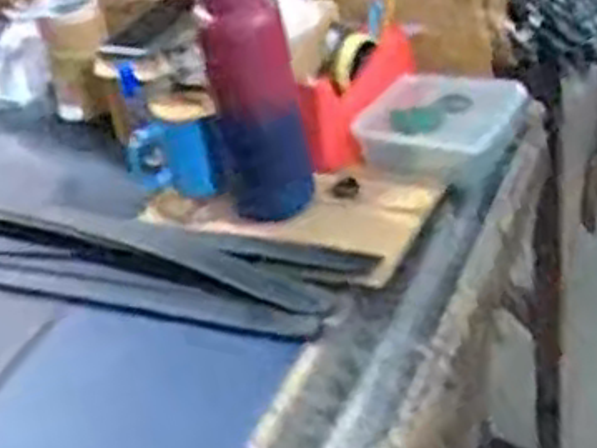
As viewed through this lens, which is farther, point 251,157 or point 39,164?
point 39,164

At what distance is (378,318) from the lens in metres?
1.043

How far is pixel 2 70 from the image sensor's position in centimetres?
140.5

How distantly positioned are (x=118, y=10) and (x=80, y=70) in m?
0.096

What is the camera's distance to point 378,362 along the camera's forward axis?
3.278 ft

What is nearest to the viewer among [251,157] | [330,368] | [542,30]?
[330,368]

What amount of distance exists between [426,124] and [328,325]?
0.282 m

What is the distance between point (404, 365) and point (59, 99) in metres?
0.616

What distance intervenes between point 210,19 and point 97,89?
0.324 metres

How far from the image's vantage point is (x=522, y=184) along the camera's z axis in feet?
4.187

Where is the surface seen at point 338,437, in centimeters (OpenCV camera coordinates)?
(3.4, 18.1, 94.0)

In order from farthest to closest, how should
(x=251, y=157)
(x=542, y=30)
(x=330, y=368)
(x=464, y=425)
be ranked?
(x=464, y=425) > (x=542, y=30) > (x=251, y=157) > (x=330, y=368)

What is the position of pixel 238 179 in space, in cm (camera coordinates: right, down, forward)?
(-6.5, -4.9, 120.4)

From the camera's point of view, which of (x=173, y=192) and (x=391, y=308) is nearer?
(x=391, y=308)

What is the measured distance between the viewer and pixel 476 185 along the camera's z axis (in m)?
1.180

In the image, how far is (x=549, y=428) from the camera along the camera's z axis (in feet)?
5.703

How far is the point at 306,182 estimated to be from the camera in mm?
1199

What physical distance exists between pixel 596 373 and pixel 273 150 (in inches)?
32.75

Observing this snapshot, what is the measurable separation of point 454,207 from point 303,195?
0.534 feet

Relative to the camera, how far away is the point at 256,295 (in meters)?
1.129

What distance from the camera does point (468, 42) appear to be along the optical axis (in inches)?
50.80

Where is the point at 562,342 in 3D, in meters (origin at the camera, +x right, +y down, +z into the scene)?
(0.417, 0.187, 1.725)

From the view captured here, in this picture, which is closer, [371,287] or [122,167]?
[371,287]
